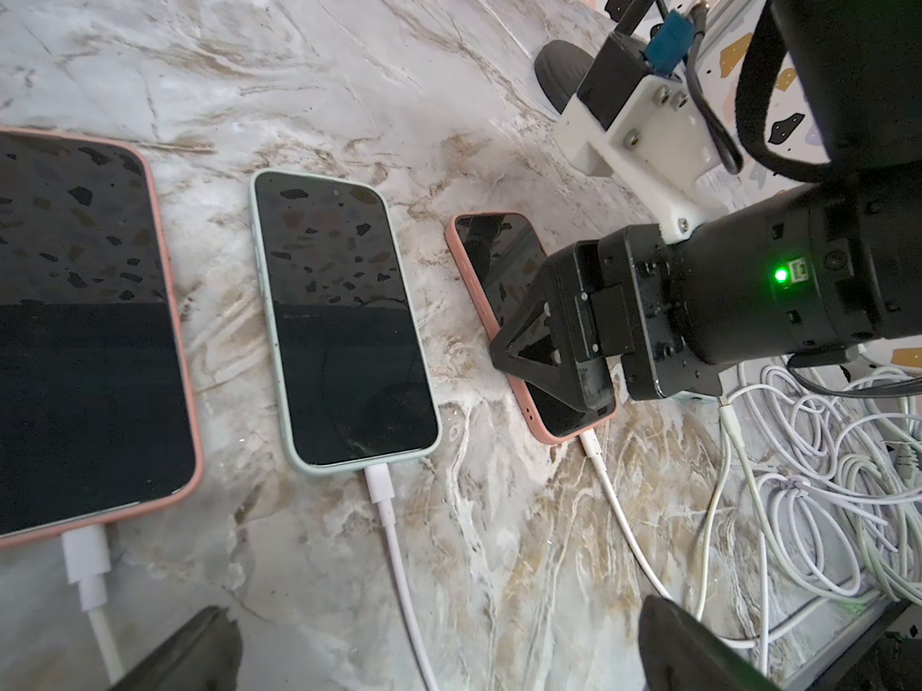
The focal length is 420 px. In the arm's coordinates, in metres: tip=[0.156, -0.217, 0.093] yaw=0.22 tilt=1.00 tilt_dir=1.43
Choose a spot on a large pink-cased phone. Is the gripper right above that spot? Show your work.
Large pink-cased phone: at (44, 329)
Going straight down, the gripper lands at: (333, 613)
Gap right in the picture ≈ -0.112 m
Gap up in the picture ≈ 0.085 m
Picture right, in the arm's axes = (cos(yaw), sin(yaw)) = (cos(0.22), sin(0.22)) = (0.976, 0.218)
Picture up, in the arm's axes = (-sin(yaw), cos(yaw)) = (-0.218, 0.976)
Move = gap right * picture right + gap up * picture up = -0.112 * (0.976, 0.218) + 0.085 * (-0.218, 0.976) = (-0.128, 0.059) m
New position = tip + move = (0.156, -0.217) + (-0.128, 0.059) = (0.028, -0.158) m
Length of the move = sqrt((-0.128)^2 + 0.059^2) = 0.141 m
Lined up (within 0.02 m)? 0.141 >= 0.02, so no
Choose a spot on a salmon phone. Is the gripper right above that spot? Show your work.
Salmon phone: at (500, 257)
Going straight down, the gripper lands at: (333, 613)
Gap right in the picture ≈ 0.084 m
Gap up in the picture ≈ 0.188 m
Picture right, in the arm's axes = (cos(yaw), sin(yaw)) = (cos(0.22), sin(0.22)) = (0.976, 0.218)
Picture up, in the arm's axes = (-sin(yaw), cos(yaw)) = (-0.218, 0.976)
Move = gap right * picture right + gap up * picture up = 0.084 * (0.976, 0.218) + 0.188 * (-0.218, 0.976) = (0.041, 0.202) m
New position = tip + move = (0.156, -0.217) + (0.041, 0.202) = (0.197, -0.015) m
Length of the move = sqrt(0.041^2 + 0.202^2) = 0.206 m
Lined up (within 0.02 m)? 0.206 >= 0.02, so no
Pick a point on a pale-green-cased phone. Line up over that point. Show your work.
Pale-green-cased phone: at (343, 314)
Going straight down, the gripper lands at: (333, 613)
Gap right in the picture ≈ -0.011 m (measured in the arm's xy plane; from this camera angle, the point appears right of the landing spot)
Gap up in the picture ≈ 0.120 m
Picture right, in the arm's axes = (cos(yaw), sin(yaw)) = (cos(0.22), sin(0.22)) = (0.976, 0.218)
Picture up, in the arm's axes = (-sin(yaw), cos(yaw)) = (-0.218, 0.976)
Move = gap right * picture right + gap up * picture up = -0.011 * (0.976, 0.218) + 0.120 * (-0.218, 0.976) = (-0.037, 0.115) m
New position = tip + move = (0.156, -0.217) + (-0.037, 0.115) = (0.119, -0.102) m
Length of the move = sqrt((-0.037)^2 + 0.115^2) = 0.121 m
Lined up to begin with (within 0.02 m)? 0.121 >= 0.02, so no
